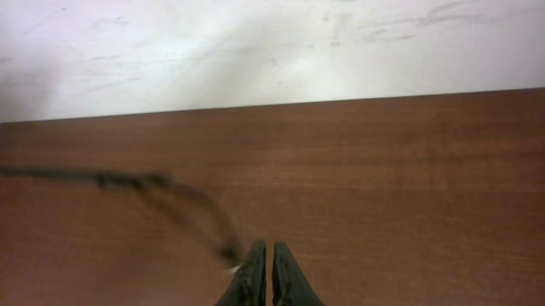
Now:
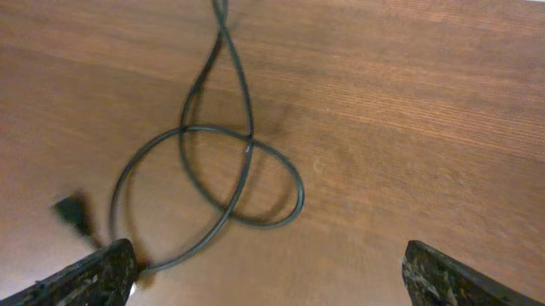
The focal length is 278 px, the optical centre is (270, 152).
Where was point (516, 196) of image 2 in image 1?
[344, 212]
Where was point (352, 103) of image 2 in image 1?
[250, 176]
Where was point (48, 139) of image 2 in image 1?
[70, 235]
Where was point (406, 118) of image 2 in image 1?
[281, 179]
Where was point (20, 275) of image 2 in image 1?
out of view
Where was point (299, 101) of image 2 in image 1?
[221, 181]
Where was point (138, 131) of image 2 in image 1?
[127, 218]
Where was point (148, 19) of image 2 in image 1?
[131, 147]
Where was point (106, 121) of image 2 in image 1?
[107, 216]
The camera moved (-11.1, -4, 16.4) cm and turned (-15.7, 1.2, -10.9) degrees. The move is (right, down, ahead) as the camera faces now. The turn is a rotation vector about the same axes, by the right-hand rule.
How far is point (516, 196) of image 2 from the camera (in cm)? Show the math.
In image 1: (344, 212)
Lens distortion: small
Corrected for the turn = (344, 212) rotated by (15.7, -1.2, 10.9) degrees = (331, 147)
Shift in x = 331 - 516 = -185 px
Pixels from centre = 331 - 270 = 61 px
Depth = (focal length * move right - pixels from centre * move ahead) / shift = (278 * (-11.1) - 61 * 16.4) / (-185) = (-3085.8 - 1000.4) / (-185) = -4086.2 / (-185) = 22.1 cm
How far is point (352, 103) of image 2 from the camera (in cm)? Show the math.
In image 1: (250, 176)
Lens distortion: small
Corrected for the turn = (250, 176) rotated by (15.7, -1.2, 10.9) degrees = (247, 95)
Shift in x = 247 - 352 = -105 px
Pixels from centre = 247 - 270 = -23 px
Depth = (focal length * move right - pixels from centre * move ahead) / shift = (278 * (-11.1) - (-23) * 16.4) / (-105) = (-3085.8 - (-377.2)) / (-105) = -2708.6 / (-105) = 25.8 cm
